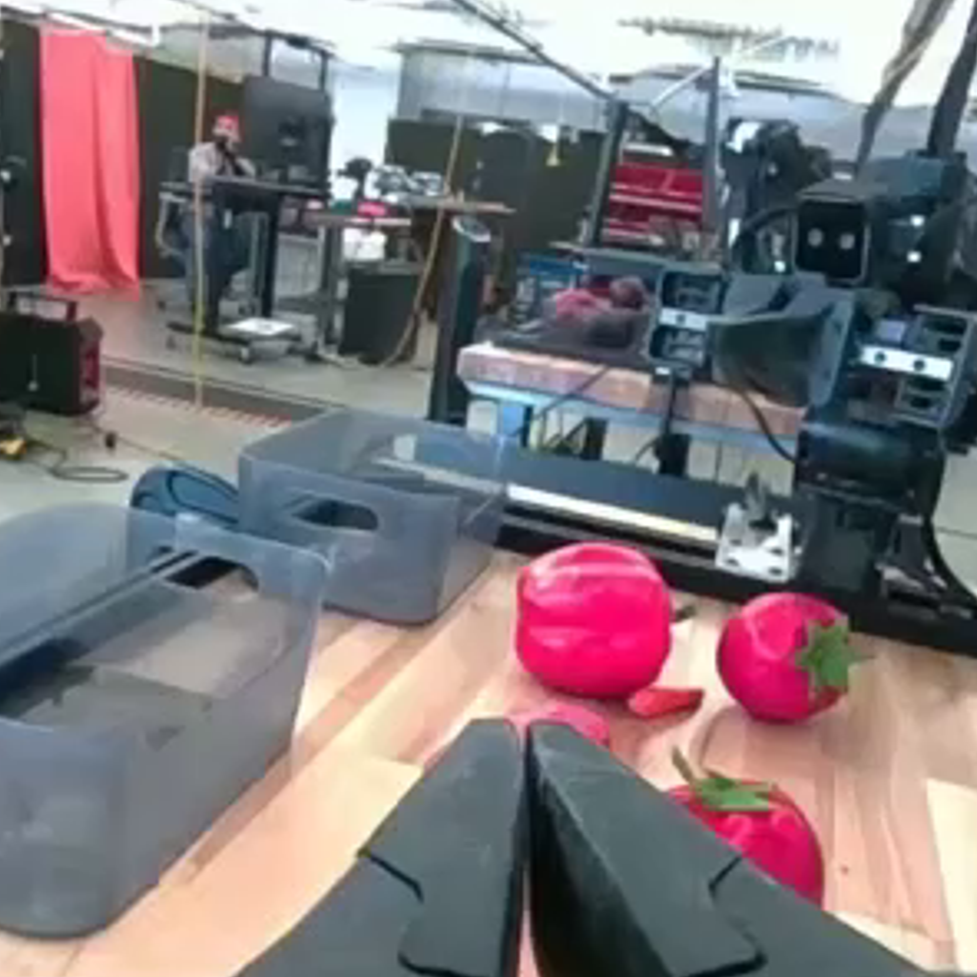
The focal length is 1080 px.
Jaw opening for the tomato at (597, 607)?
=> 0.078 m
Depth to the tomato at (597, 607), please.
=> 0.543 m
